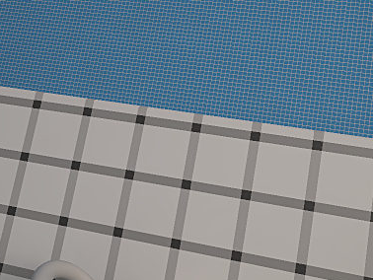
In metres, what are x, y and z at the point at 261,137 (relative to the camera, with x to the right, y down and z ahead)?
(0.050, -0.002, 0.293)

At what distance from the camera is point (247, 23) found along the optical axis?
96.6cm

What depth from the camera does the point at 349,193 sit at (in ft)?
0.921

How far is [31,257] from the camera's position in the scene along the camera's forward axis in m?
0.288

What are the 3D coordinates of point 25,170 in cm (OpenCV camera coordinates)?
(-11.8, 2.2, 30.3)

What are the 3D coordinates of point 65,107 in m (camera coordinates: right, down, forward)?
(-0.090, -0.024, 0.310)

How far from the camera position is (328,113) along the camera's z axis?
2.978 feet

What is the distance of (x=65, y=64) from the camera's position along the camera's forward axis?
98.4 cm

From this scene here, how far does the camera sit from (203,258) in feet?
0.916

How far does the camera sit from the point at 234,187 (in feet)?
0.943

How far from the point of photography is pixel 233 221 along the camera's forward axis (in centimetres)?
28.3

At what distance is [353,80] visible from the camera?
91.8 centimetres
